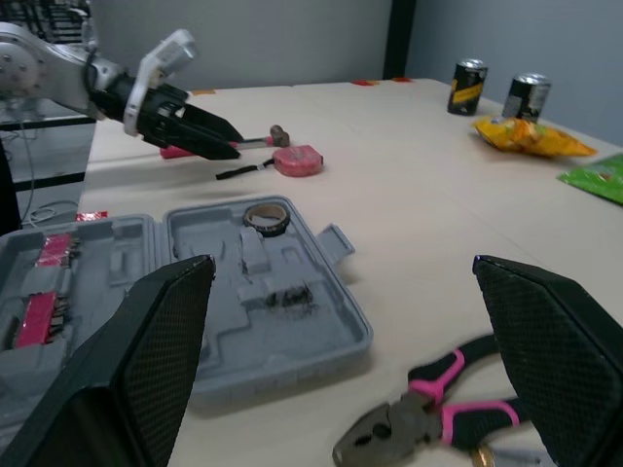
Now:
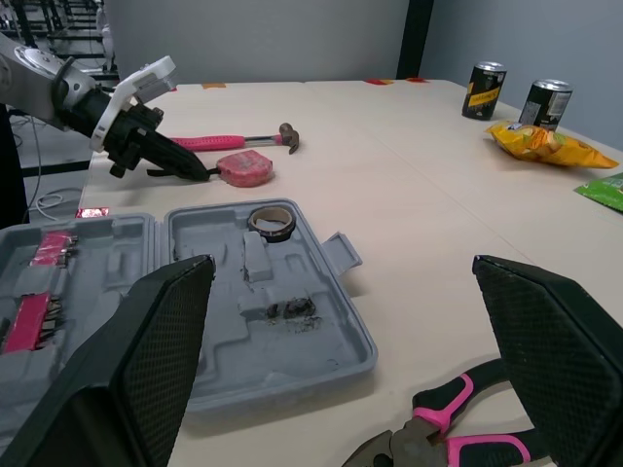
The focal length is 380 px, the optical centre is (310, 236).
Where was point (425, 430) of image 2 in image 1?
[420, 400]
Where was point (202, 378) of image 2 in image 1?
[207, 364]
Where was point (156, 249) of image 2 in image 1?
[156, 247]
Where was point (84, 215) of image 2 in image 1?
[84, 219]
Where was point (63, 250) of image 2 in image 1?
[67, 252]
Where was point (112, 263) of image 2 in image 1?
[114, 262]
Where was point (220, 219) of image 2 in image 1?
[217, 217]
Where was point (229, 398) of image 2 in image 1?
[234, 379]
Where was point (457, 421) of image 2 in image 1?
[450, 392]
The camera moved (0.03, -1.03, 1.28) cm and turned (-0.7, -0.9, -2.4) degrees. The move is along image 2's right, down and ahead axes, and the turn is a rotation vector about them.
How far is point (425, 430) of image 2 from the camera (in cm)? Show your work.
Match in image 1: (420, 400)
Lens distortion: small
With the camera's turn undone = (420, 400) rotated by (0.7, 0.9, 2.4) degrees = (419, 400)
Disparity in y = 400 - 430 = -30 px
Pixels from centre = 400 - 236 = 164 px
Depth = (focal length · move down - pixels from centre · move ahead) / disparity = (380 · (-1.03) - 164 · 1.28) / (-30) = (-391.4 - 209.92) / (-30) = -601.32 / (-30) = 20.0 cm
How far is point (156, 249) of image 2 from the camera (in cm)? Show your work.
Match in image 1: (156, 247)
Lens distortion: small
With the camera's turn undone = (156, 247) rotated by (0.7, 0.9, 2.4) degrees = (163, 236)
Disparity in y = 236 - 249 = -13 px
Pixels from centre = 236 - 236 = 0 px
Depth = (focal length · move down - pixels from centre · move ahead) / disparity = (380 · (-1.03) - 0 · 1.28) / (-13) = (-391.4 - 0) / (-13) = -391.4 / (-13) = 30.1 cm
